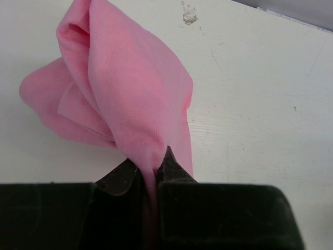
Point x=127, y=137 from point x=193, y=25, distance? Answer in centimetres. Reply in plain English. 29.3 centimeters or so.
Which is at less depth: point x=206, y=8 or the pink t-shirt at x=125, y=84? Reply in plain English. The pink t-shirt at x=125, y=84 is nearer.
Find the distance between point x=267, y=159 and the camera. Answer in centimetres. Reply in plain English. Close to 38.1 centimeters.
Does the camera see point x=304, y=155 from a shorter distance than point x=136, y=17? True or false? false
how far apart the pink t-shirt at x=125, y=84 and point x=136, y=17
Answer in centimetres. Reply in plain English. Somewhere around 23.8 centimeters.
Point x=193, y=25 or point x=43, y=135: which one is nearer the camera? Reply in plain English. It's point x=43, y=135.
